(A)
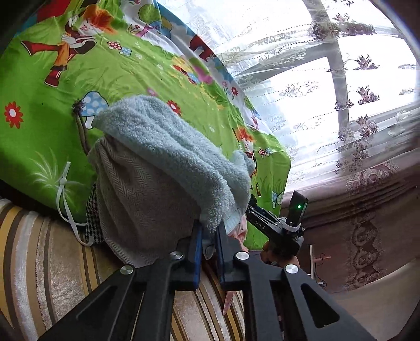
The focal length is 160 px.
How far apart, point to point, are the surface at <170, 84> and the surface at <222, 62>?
37.4 centimetres
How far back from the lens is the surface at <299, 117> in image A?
72.0 centimetres
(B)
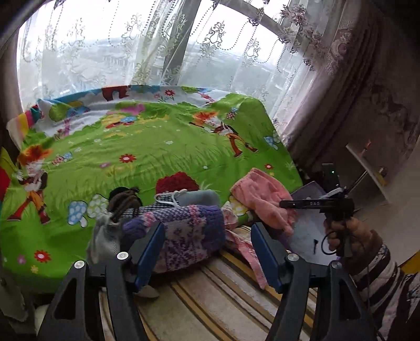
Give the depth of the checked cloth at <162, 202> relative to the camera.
20.3 centimetres
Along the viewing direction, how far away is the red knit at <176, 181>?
27.7 centimetres
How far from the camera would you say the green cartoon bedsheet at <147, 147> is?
39.1 centimetres
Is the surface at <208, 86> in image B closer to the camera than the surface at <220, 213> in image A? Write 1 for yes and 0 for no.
0
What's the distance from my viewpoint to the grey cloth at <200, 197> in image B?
25.6 centimetres
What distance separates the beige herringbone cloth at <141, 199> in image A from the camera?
10.6 centimetres
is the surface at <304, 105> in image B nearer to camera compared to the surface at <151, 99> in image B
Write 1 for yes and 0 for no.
0
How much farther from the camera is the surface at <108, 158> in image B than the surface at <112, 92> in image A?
14.1 centimetres
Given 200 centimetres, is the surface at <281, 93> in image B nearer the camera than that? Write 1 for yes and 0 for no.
1
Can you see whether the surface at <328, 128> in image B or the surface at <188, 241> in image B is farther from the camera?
The surface at <328, 128> in image B
